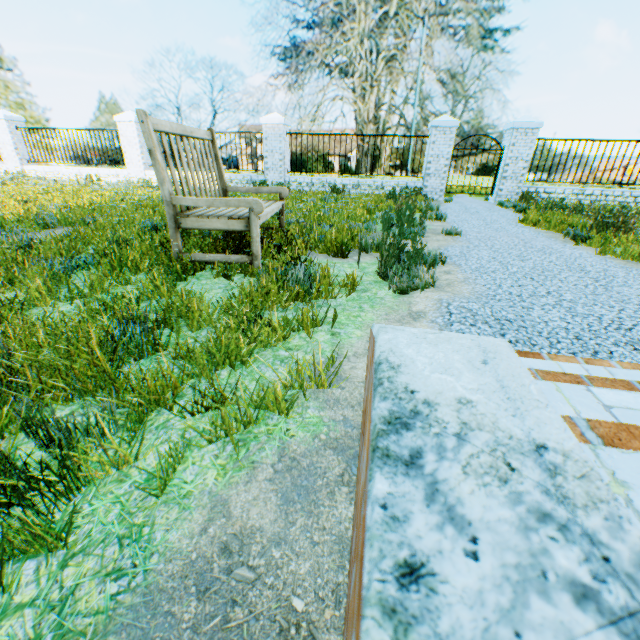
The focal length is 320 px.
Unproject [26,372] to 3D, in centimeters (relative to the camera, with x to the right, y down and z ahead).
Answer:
(-153, 27, 167)

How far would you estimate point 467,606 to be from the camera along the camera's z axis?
0.25m

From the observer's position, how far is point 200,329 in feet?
7.29

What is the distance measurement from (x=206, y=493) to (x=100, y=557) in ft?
1.06

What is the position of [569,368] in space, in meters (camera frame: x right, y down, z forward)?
(1.21, 0.23, 1.55)

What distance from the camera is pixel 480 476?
36cm

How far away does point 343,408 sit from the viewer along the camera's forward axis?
61.1 inches

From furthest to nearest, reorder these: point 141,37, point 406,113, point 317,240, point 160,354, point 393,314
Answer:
point 406,113 > point 141,37 > point 317,240 > point 393,314 > point 160,354

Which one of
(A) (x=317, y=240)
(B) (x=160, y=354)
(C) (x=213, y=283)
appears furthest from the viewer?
(A) (x=317, y=240)

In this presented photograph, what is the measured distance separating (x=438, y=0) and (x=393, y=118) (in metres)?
15.5

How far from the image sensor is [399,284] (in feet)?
9.88

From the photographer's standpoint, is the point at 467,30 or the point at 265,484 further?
the point at 467,30

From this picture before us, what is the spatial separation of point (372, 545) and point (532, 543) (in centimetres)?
15

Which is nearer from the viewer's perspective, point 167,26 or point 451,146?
point 451,146

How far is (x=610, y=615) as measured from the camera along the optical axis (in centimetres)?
25

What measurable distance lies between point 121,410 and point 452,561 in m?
1.61

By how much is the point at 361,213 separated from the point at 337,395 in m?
5.42

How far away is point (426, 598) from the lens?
26 centimetres

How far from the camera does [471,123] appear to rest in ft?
180

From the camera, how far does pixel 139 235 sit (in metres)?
4.02

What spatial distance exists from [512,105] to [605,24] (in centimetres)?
1265

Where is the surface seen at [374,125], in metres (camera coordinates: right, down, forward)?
(9.76, -34.82, 57.28)
